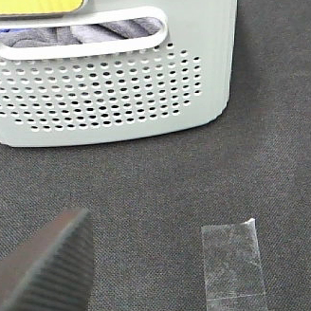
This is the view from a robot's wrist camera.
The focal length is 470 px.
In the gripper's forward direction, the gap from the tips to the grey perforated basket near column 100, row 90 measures 25.6 cm.
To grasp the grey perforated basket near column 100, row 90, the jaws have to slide left.
